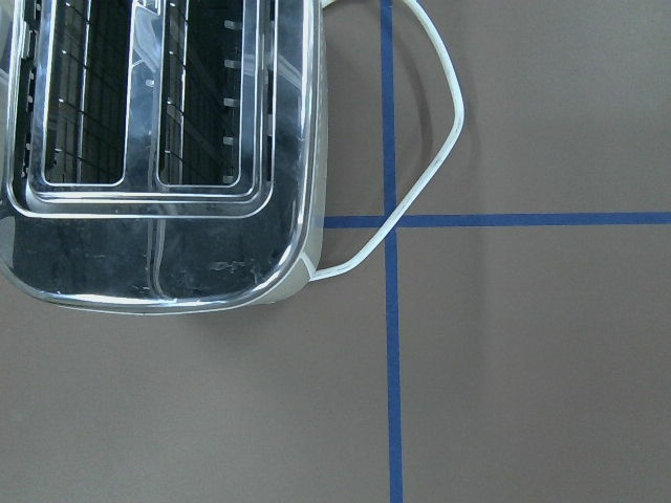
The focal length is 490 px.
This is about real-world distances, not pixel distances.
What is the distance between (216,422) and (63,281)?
0.212 metres

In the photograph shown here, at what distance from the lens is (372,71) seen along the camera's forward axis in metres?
0.406

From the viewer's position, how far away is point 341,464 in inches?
15.15

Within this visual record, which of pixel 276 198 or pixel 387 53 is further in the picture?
pixel 387 53

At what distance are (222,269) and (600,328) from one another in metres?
0.318

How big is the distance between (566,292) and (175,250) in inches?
12.30

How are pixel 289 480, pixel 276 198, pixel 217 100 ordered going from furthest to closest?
pixel 289 480 > pixel 217 100 > pixel 276 198

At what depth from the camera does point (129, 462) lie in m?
0.387

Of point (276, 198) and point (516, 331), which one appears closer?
point (276, 198)

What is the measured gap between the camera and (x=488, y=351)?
389 millimetres

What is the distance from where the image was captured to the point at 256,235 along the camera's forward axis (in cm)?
21.8

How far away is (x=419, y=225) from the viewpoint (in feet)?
1.302

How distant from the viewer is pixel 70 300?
0.218 m

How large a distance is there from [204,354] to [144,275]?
0.190 m

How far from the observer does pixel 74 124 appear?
0.827 feet

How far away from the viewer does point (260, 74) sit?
0.224 m

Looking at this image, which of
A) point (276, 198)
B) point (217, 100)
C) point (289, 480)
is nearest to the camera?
point (276, 198)

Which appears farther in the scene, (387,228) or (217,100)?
(387,228)

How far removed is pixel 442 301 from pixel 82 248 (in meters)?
0.269

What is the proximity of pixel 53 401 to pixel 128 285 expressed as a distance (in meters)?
0.243

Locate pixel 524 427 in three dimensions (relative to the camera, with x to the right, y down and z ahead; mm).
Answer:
(150, 137, 385)

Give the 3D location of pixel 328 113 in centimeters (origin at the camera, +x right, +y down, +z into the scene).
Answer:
(-0.6, -11.6, 40.4)

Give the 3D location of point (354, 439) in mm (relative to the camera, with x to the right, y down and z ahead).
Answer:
(15, 148, 386)
